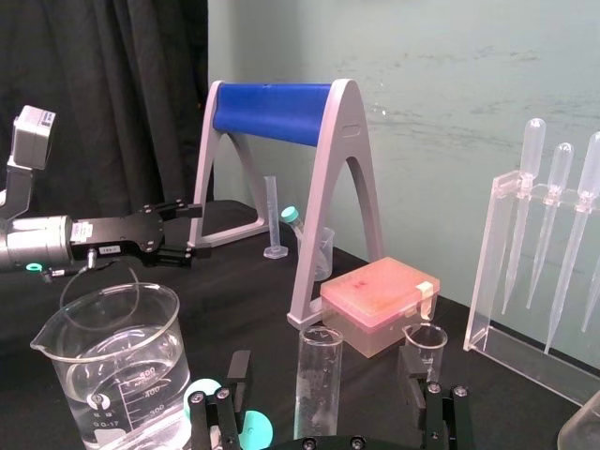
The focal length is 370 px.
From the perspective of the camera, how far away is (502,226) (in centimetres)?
35.6

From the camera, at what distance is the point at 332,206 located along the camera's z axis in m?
1.027

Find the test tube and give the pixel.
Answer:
(319, 380)

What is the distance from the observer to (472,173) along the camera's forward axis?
27.23 inches

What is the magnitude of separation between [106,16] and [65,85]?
0.257 meters

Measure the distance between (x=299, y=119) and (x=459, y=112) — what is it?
39.4cm

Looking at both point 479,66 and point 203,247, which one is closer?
point 203,247

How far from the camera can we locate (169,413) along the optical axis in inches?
10.77

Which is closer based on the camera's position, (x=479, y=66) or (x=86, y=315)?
(x=86, y=315)

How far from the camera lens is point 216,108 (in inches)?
23.01

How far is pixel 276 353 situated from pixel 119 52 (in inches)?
35.73

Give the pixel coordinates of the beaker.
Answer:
(113, 367)

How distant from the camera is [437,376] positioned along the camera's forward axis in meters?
0.358

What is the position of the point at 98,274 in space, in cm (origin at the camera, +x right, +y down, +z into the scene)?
(-32.4, 6.8, 58.0)

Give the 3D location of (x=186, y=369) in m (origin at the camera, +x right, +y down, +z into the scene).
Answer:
(-0.095, 0.113, 0.298)

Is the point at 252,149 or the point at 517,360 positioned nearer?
the point at 517,360

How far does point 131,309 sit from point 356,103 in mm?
297

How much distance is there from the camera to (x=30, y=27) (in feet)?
3.167

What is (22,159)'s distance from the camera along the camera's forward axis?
319 mm
